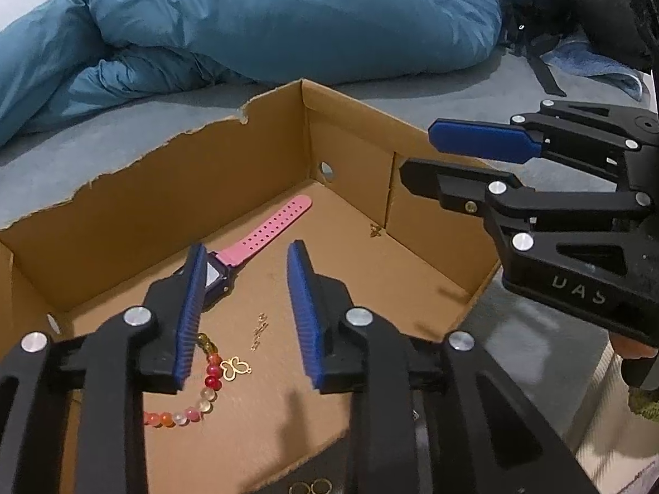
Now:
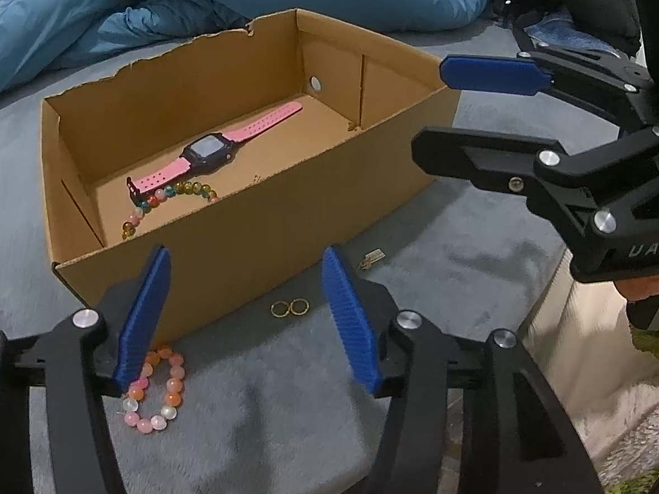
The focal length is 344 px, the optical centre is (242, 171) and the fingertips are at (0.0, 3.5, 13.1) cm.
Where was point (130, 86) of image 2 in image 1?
[94, 206]
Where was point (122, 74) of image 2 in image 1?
[81, 196]
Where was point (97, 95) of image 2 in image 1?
[54, 222]
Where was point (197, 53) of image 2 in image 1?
[176, 155]
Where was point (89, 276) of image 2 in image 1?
out of view
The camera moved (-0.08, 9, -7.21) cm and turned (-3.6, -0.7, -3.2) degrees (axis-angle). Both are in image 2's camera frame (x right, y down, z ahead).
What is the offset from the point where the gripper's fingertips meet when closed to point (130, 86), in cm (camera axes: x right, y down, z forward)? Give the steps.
Match in image 1: (94, 206)
Lens distortion: too large to triangulate
Depth by eye ≈ 31.9 cm
Right of the camera ≈ -11.1 cm
Down from the camera ≈ -8.4 cm
Offset = (right, down, depth) - fingertips = (-11.1, -8.4, 31.9) - (0.0, 3.5, 13.1) = (-11.1, -11.9, 18.8) cm
Is that point where the fingertips would close? no
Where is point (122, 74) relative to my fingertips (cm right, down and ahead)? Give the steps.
Match in image 1: (81, 196)
Lens distortion: too large to triangulate
Depth by eye ≈ 30.9 cm
Right of the camera ≈ -11.6 cm
Down from the camera ≈ -9.3 cm
Offset = (right, down, depth) - fingertips = (-11.6, -9.3, 30.9) - (0.0, 3.5, 13.1) = (-11.6, -12.8, 17.8) cm
Is that point where the fingertips would close? no
